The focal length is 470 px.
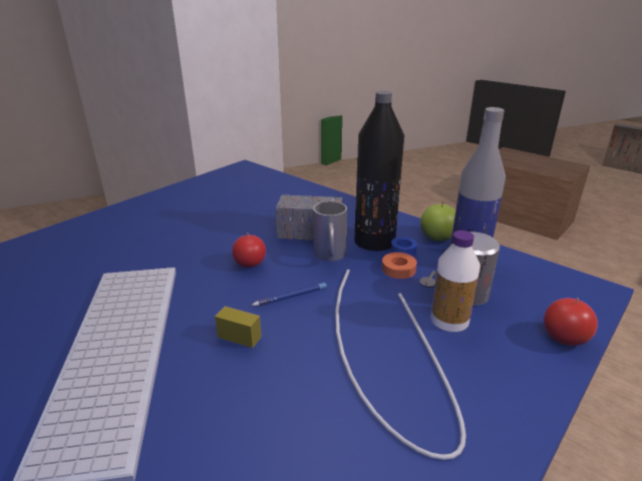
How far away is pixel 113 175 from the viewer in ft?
7.309

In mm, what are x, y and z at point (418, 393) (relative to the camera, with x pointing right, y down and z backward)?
(134, 209, -645)

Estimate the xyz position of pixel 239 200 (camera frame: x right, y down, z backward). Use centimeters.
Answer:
(-20.7, -10.0, -119.5)

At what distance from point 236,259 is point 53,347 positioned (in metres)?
0.330

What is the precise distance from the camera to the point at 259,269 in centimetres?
91.8

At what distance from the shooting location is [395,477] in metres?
0.537

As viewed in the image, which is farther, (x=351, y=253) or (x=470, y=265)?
(x=351, y=253)

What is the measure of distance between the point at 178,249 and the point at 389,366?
0.524 metres

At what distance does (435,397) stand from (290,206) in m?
0.501

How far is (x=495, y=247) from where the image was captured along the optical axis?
0.772 meters

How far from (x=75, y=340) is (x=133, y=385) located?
0.154 metres

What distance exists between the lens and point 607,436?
1.385 m

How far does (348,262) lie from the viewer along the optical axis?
940 mm

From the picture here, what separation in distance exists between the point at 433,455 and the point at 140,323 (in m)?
0.477

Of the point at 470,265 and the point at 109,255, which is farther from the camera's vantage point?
the point at 109,255

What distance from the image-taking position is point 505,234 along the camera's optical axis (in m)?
2.457

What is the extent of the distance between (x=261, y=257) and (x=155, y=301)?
0.680 feet

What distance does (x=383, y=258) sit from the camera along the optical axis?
3.008ft

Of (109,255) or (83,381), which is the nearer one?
(83,381)

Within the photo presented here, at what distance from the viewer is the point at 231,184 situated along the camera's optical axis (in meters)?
1.287

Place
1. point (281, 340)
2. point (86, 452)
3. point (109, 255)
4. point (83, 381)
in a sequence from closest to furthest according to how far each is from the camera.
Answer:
point (86, 452), point (83, 381), point (281, 340), point (109, 255)

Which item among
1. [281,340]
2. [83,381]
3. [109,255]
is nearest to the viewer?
[83,381]

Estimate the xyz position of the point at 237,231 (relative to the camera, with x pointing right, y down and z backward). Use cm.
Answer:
(-18.6, -1.9, -105.1)
